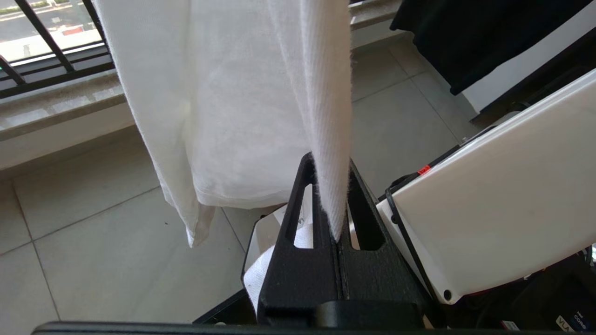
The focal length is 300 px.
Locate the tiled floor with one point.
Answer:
[92,232]

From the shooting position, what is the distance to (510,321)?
0.310m

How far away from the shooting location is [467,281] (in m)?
0.296

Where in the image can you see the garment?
(233,92)
